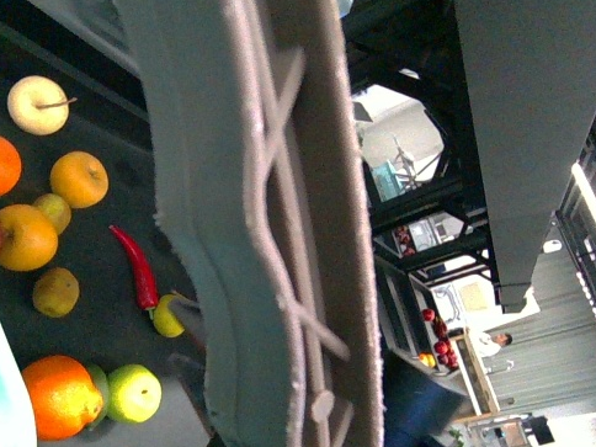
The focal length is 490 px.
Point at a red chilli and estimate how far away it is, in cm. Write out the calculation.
Location: (147, 299)
Opposite edges: (124, 232), (153, 309)
Size in the image = √((153 − 124)² + (309 − 232)²) = 82 px
Actual size ≈ 13.8 cm
Distance from the camera = focal length × actual size ÷ size in the image = 490 × 13.8 ÷ 82 = 82.5 cm
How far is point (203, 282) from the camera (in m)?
0.066
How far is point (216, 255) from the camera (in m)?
0.063
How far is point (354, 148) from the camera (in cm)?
6.3
